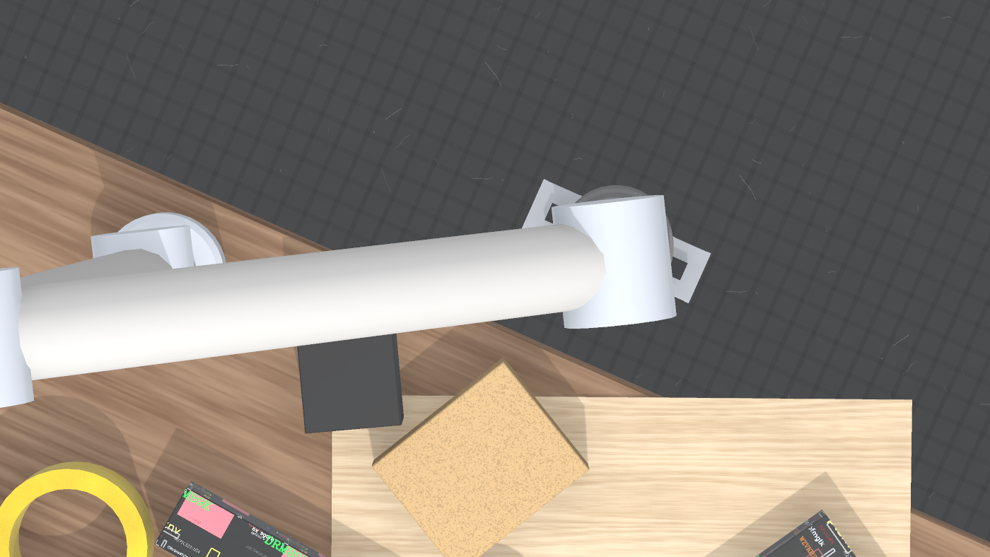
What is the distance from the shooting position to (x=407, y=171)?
3285mm

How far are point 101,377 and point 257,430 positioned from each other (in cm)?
10.8

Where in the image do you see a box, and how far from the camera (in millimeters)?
[480,464], 2389 millimeters

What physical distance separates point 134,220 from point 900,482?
0.527 m

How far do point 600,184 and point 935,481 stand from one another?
15.62 inches

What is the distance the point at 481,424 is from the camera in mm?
2388

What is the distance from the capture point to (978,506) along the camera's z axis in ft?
10.821

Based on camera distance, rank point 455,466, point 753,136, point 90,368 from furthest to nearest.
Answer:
point 753,136
point 455,466
point 90,368

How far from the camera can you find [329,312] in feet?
6.287

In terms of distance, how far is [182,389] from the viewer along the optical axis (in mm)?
2432

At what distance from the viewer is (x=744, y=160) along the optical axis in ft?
10.773

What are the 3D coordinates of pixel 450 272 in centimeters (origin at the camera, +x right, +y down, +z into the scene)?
(-2.4, -0.3, 195.1)

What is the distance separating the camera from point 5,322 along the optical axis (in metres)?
1.821

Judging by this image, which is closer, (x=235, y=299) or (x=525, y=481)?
(x=235, y=299)

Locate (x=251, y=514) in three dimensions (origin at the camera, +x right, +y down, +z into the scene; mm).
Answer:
(-159, 154, 2432)

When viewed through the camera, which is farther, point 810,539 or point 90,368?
point 810,539

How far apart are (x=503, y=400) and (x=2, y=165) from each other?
0.362 m

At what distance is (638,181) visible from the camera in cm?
328.5
